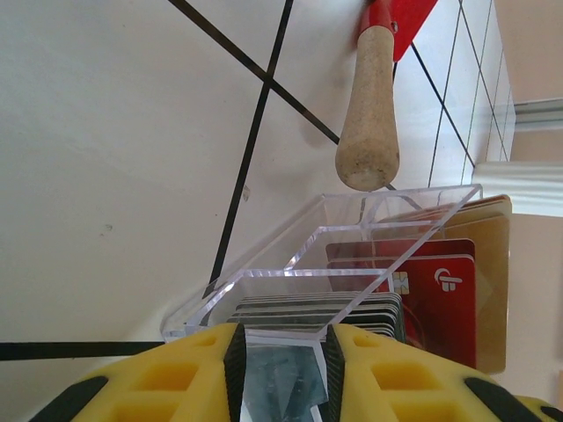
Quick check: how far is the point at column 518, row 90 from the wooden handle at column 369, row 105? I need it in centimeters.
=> 63.7 centimeters
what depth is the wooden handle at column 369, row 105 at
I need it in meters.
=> 0.129 meters
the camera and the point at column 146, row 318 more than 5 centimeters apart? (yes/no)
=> yes
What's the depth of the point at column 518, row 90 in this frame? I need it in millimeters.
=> 605 millimeters
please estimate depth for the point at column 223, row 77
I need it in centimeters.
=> 11.6 centimeters
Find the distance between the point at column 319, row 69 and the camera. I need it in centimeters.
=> 15.7 centimeters
